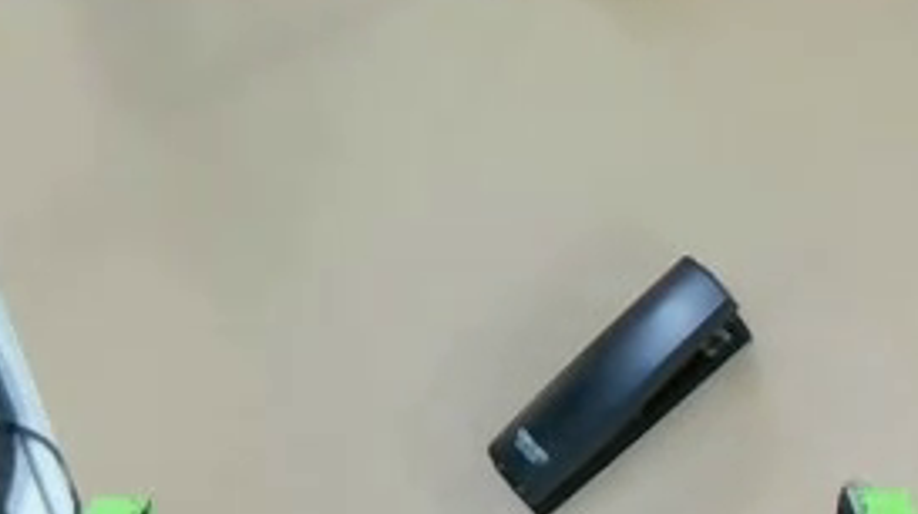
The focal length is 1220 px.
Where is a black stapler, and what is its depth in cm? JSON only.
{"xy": [677, 330], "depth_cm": 46.0}
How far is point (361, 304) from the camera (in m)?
0.550
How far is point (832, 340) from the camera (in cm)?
50.1
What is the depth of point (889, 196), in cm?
52.9
